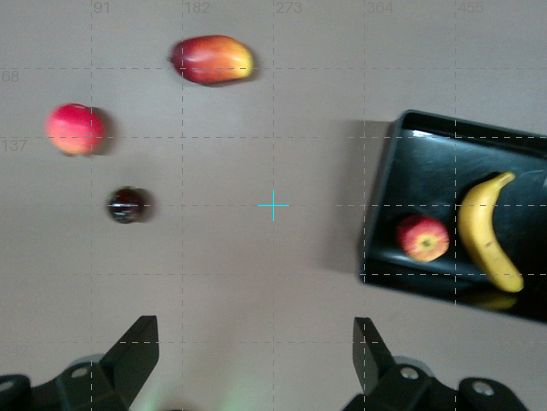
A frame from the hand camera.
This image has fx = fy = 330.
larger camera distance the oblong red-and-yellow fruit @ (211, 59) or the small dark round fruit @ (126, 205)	the small dark round fruit
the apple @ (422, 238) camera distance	19 inches
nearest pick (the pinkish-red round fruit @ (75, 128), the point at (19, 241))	the pinkish-red round fruit @ (75, 128)
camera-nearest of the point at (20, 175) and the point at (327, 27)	the point at (327, 27)
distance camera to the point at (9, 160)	24 inches
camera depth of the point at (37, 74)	22 inches
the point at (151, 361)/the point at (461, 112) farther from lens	the point at (461, 112)
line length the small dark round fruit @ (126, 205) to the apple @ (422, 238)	18 inches
